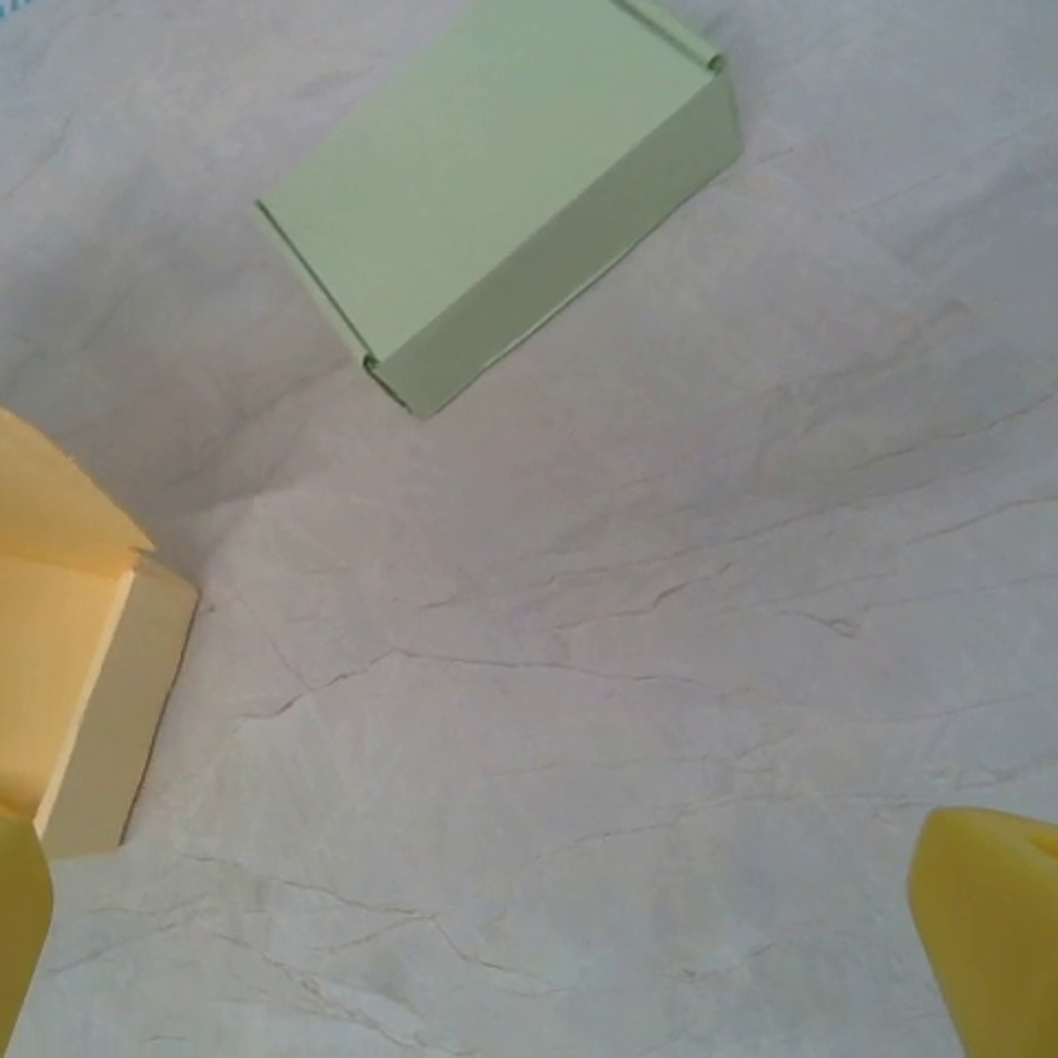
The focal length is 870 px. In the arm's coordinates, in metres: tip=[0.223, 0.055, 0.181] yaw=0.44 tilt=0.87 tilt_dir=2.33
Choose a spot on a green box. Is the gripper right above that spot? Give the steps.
Green box: pixel (547, 133)
Going straight down, the gripper lands at: (696, 851)
Gap right in the image ≈ -0.018 m
Gap up in the image ≈ 0.224 m
Image right, in the arm's axes = (cos(yaw), sin(yaw)) = (cos(0.44), sin(0.44)) = (0.905, 0.426)
Image up, in the arm's axes = (-sin(yaw), cos(yaw)) = (-0.426, 0.905)
Move = gap right × image right + gap up × image up = -0.018 × (0.905, 0.426) + 0.224 × (-0.426, 0.905) = (-0.112, 0.195) m
New position = tip + move = (0.223, 0.055) + (-0.112, 0.195) = (0.111, 0.250) m
Distance to move = √((-0.112)² + 0.195²) = 0.225 m
Lined up (within 0.02 m)? 0.225 ≥ 0.02, so no
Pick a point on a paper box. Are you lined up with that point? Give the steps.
Paper box: pixel (9, 629)
Going straight down, the gripper lands at: (696, 851)
Gap right in the image ≈ -0.276 m
Gap up in the image ≈ 0.092 m
Image right, in the arm's axes = (cos(yaw), sin(yaw)) = (cos(0.44), sin(0.44)) = (0.905, 0.426)
Image up, in the arm's axes = (-sin(yaw), cos(yaw)) = (-0.426, 0.905)
Move = gap right × image right + gap up × image up = -0.276 × (0.905, 0.426) + 0.092 × (-0.426, 0.905) = (-0.289, -0.034) m
New position = tip + move = (0.223, 0.055) + (-0.289, -0.034) = (-0.066, 0.021) m
Distance to move = √((-0.289)² + (-0.034)²) = 0.291 m
Lined up (within 0.02 m)? 0.291 ≥ 0.02, so no
